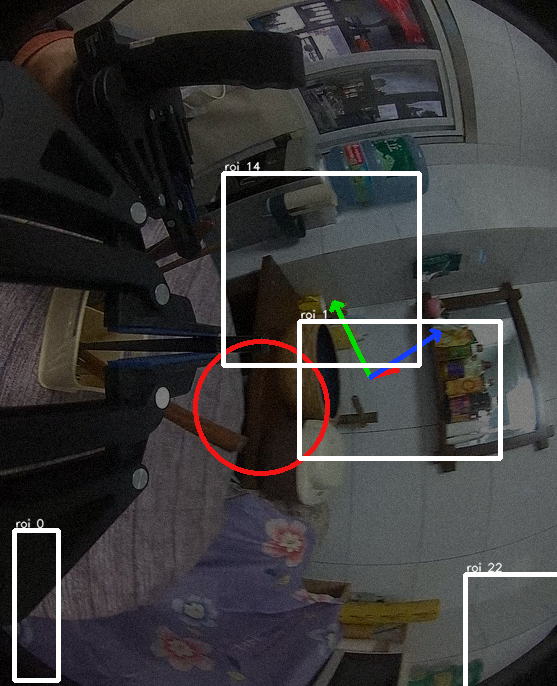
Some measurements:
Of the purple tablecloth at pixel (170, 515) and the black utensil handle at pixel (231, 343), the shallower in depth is the black utensil handle.
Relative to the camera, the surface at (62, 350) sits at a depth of 6.8 inches.
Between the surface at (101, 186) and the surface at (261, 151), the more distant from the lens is the surface at (261, 151).
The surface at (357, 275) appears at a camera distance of 40.5 inches.
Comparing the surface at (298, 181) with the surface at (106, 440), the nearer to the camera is the surface at (106, 440).
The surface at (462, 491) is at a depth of 28.4 inches.
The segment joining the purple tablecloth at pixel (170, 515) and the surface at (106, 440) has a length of 16.7 inches.
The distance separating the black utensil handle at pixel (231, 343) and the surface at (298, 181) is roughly 34.8 inches.
